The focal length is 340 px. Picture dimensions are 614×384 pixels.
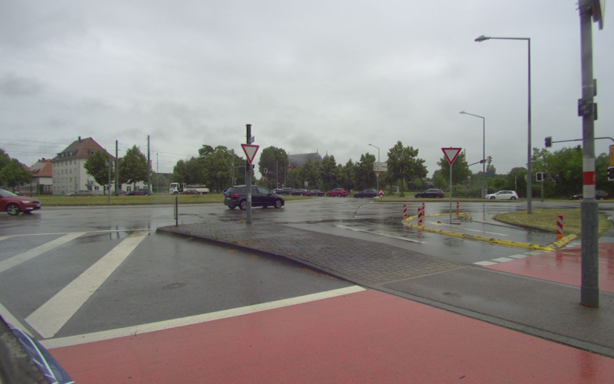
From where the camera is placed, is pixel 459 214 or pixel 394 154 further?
pixel 394 154

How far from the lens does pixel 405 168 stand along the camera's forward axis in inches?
2367

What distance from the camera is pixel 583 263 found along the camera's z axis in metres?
9.11

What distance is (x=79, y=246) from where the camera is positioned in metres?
8.87

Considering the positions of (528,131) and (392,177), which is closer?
(528,131)

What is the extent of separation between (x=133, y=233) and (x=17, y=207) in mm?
12436

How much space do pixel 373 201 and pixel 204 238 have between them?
35.7m

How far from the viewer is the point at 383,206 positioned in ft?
117

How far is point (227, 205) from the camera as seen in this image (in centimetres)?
2076

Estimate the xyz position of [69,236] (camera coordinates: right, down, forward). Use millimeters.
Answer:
(-7595, 1394, 10720)

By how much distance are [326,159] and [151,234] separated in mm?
69453

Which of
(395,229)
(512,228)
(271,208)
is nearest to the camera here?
(512,228)

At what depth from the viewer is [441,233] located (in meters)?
11.0

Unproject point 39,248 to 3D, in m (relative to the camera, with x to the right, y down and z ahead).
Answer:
(-6.94, 1.42, 8.70)

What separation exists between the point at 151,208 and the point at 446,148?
19494mm

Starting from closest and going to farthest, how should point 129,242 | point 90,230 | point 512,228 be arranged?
1. point 129,242
2. point 90,230
3. point 512,228

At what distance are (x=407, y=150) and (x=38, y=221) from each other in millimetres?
56649

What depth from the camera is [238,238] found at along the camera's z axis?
8.50 meters

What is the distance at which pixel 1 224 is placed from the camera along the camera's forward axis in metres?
14.6

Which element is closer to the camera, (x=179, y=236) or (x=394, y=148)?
(x=179, y=236)

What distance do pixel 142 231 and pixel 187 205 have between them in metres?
15.1

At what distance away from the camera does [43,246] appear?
8.73 metres

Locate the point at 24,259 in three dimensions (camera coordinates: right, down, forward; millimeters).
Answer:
(-6169, 1436, 7315)
